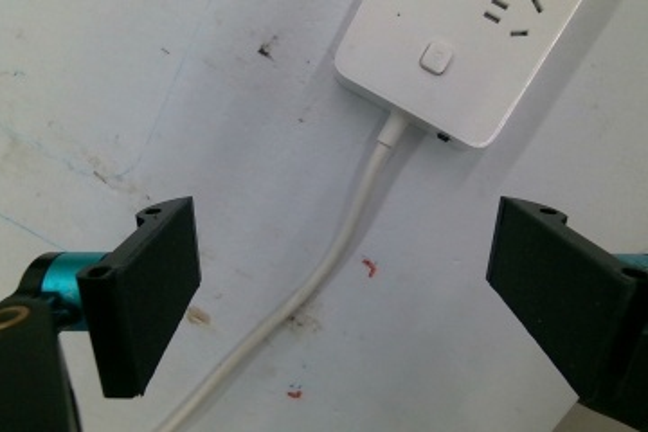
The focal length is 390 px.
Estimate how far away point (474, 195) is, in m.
0.215
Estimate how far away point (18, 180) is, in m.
0.246
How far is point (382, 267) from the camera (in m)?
0.228
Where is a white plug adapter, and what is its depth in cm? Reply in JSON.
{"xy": [443, 58], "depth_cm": 17.8}
